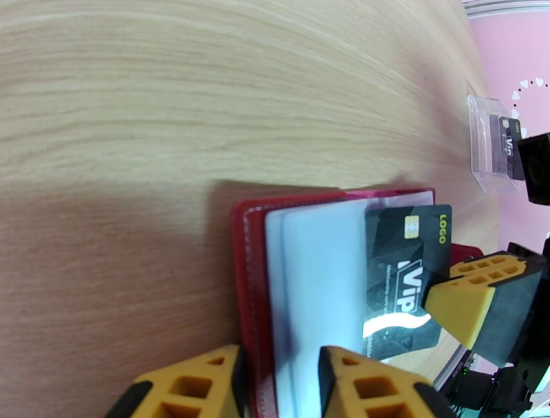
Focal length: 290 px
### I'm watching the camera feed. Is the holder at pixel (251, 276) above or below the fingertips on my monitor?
In the frame, the holder at pixel (251, 276) is above the fingertips.

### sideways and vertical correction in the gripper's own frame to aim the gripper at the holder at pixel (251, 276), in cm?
Move 1.0 centimeters left and 2.8 centimeters up.

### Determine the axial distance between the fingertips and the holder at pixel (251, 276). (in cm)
Still 1.0 centimeters.

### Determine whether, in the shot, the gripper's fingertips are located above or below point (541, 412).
The gripper's fingertips appear above point (541, 412) in the shot.

